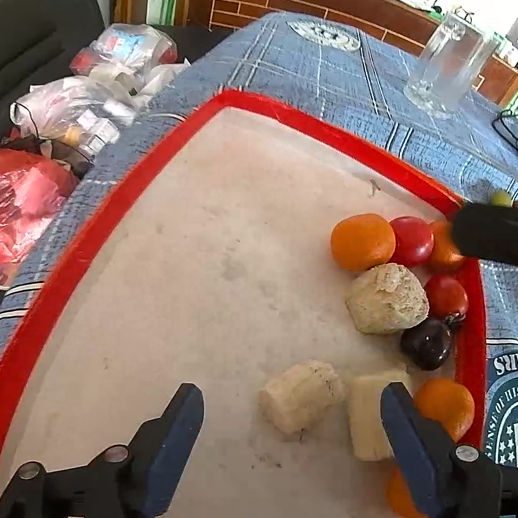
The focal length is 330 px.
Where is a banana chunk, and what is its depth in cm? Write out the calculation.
Position in the image: (297, 398)
Endpoints: (268, 418), (335, 372)
Size in the image = √((335 - 268)² + (418 - 372)²) = 81 px
Real size ≈ 3.3 cm
Depth = focal length × real size / size in the image = 330 × 3.3 / 81 = 13.4 cm
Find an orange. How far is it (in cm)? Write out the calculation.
Position in the image: (361, 240)
Endpoints: (352, 216), (372, 267)
Size in the image = √((372 - 352)² + (267 - 216)²) = 55 px
Real size ≈ 2.9 cm
Depth = focal length × real size / size in the image = 330 × 2.9 / 55 = 17.4 cm
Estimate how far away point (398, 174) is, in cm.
21.9
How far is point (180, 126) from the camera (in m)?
0.160
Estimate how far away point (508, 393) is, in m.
0.185
